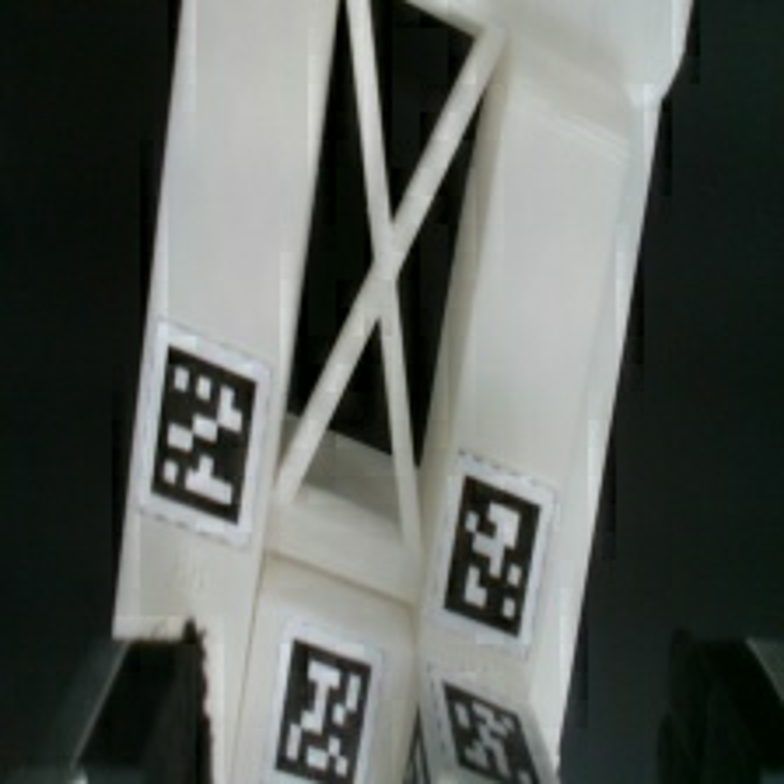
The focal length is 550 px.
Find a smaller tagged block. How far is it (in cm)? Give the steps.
Location: (204, 414)
Endpoints: (147, 424), (261, 441)
Span in pixels = sqrt((261 - 147)^2 + (441 - 424)^2) = 115 px
Real span: about 2.5 cm
Distance = focal length * real span / span in pixels = 550 * 2.5 / 115 = 12.0 cm
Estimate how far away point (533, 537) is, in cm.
13.5
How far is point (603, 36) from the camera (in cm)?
13.1
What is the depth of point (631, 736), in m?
0.254
